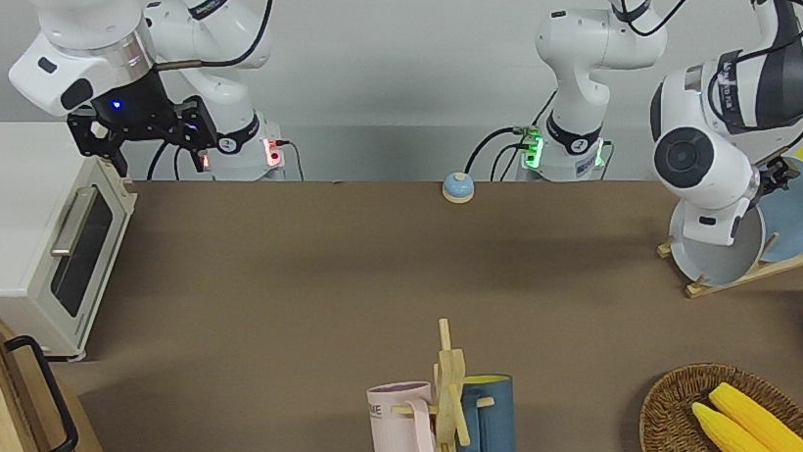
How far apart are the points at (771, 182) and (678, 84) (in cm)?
26.9
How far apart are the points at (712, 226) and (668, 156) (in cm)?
16.5
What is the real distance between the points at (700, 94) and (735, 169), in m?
0.102
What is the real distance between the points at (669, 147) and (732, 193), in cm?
12.5
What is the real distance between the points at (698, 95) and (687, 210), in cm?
17.5
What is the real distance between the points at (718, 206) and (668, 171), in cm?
12.5
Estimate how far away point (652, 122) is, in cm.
79.7
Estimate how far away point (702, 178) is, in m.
0.716
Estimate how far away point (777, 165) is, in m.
0.869
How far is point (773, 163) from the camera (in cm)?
87.5
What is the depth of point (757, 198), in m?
0.862
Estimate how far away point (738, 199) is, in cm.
80.2
